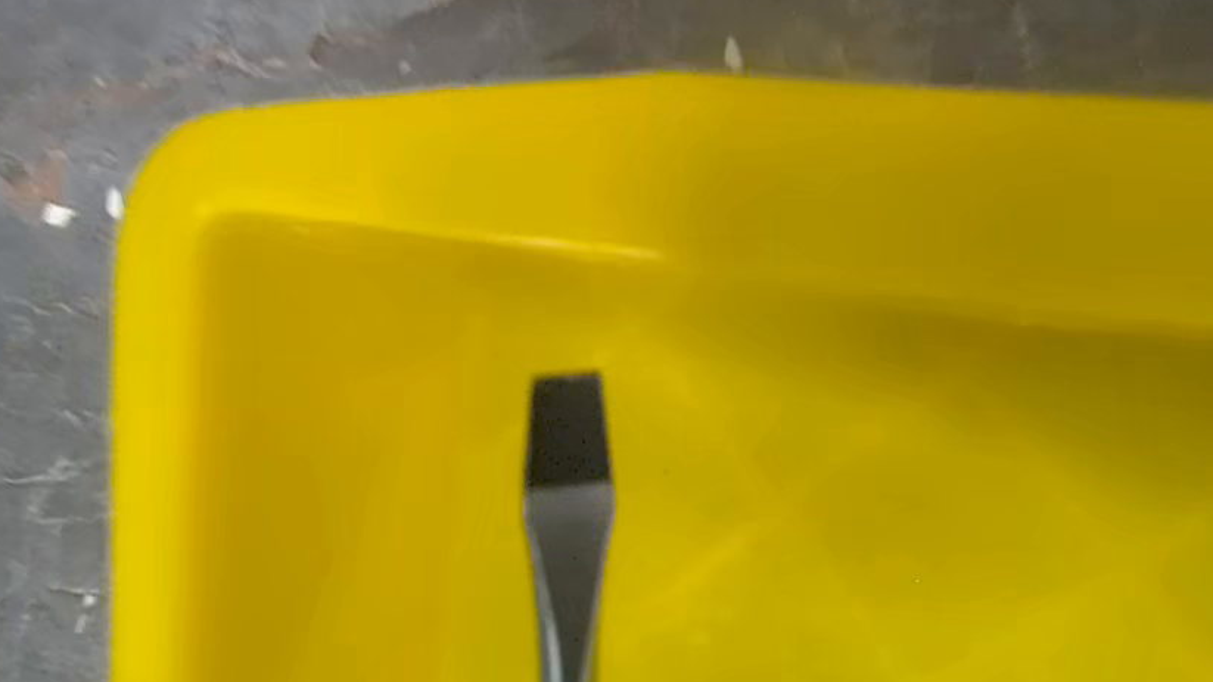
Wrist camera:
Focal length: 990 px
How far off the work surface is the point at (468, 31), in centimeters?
Relative to the work surface, the height of the point at (468, 31) is 0.0 cm.
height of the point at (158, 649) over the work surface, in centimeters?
The point at (158, 649) is 7.5 cm above the work surface.
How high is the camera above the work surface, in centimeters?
The lens's height over the work surface is 16.1 cm.
